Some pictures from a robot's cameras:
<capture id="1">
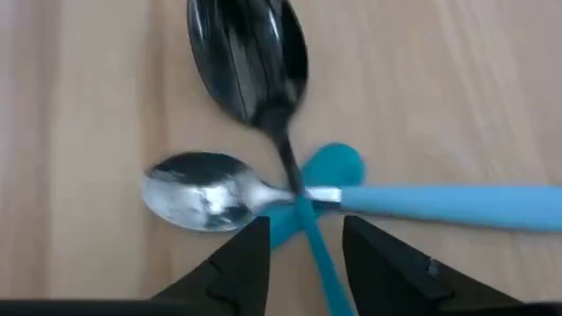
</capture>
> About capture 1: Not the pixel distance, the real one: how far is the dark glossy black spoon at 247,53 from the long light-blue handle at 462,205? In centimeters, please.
About 9.1 centimetres
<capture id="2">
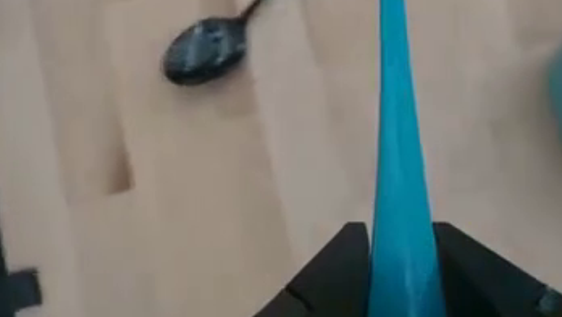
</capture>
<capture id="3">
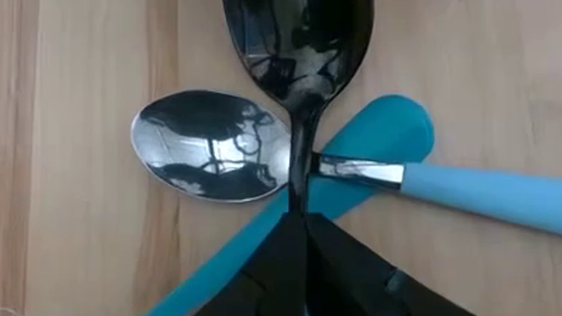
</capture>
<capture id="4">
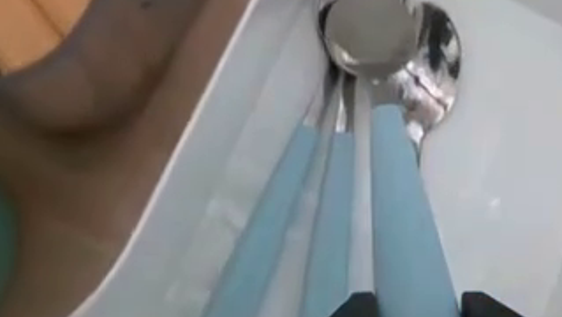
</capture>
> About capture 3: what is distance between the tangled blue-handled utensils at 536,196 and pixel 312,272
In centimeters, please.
About 5.9 centimetres
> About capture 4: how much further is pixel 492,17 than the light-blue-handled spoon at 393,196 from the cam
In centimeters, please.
About 7.7 centimetres
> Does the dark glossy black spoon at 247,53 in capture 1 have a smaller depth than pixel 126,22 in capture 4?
Yes
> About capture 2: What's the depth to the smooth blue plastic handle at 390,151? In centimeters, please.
About 9.7 centimetres
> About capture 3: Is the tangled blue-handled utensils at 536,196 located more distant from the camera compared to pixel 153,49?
No
